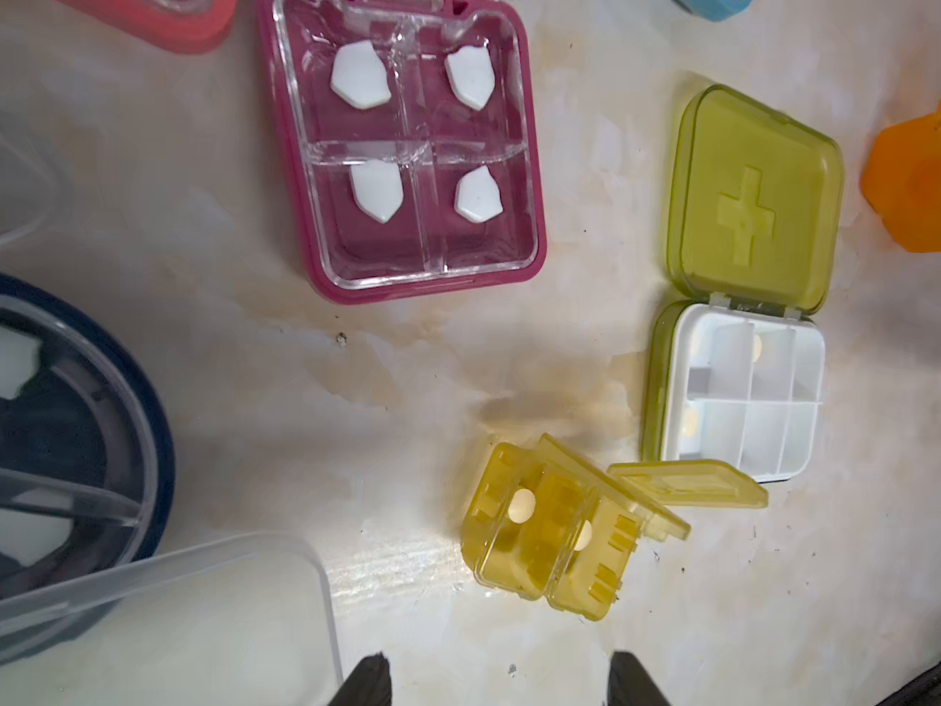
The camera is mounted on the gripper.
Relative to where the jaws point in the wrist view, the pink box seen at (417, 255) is 6.6 cm up.
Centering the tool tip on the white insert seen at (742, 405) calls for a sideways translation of 10.0 cm to the right.
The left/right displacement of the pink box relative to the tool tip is 1.9 cm to the left.
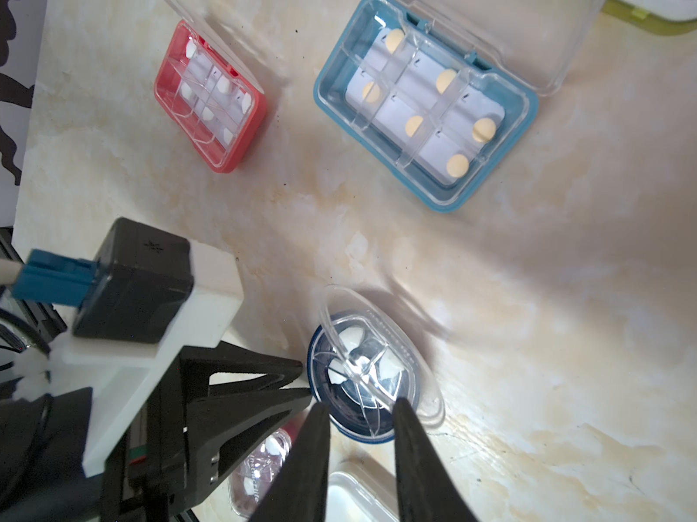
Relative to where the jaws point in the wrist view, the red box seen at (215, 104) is 8.4 cm up.
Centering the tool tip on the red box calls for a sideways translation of 12.0 cm to the left.
